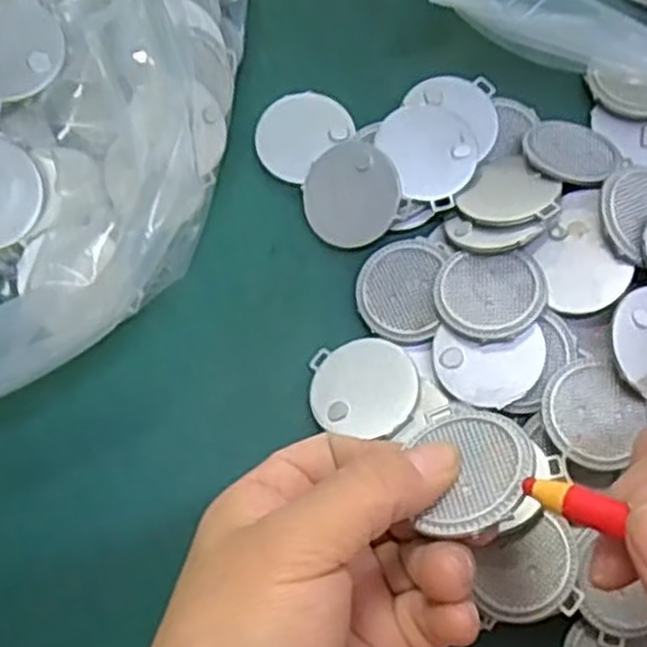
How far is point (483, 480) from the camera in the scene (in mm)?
217

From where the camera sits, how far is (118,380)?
1.045ft

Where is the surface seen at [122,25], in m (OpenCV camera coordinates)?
(-0.073, -0.109, 0.303)

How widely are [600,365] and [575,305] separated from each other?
0.080ft

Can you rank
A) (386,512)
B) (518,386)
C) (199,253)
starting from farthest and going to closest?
1. (199,253)
2. (518,386)
3. (386,512)

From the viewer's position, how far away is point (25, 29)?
29.7cm

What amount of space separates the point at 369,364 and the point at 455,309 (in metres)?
0.038

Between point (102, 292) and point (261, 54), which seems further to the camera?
point (261, 54)

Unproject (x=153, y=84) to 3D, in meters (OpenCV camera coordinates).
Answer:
(-0.063, -0.089, 0.310)

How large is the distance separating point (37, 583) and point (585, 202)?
0.249 metres

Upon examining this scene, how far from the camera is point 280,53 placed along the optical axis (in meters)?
0.354

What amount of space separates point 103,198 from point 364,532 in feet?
0.547

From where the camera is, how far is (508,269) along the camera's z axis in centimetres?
30.3

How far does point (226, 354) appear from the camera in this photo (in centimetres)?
31.9

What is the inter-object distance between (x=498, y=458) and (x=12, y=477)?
0.189m

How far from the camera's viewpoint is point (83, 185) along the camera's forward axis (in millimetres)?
301

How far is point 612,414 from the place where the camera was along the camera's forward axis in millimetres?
285

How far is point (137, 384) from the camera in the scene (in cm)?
31.8

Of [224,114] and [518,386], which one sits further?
[224,114]

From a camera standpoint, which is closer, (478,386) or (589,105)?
(478,386)

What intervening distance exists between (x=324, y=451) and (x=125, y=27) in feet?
0.567

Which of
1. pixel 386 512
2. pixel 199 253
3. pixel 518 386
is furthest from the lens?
pixel 199 253

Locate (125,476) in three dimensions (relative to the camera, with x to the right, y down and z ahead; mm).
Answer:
(-75, 58, 311)
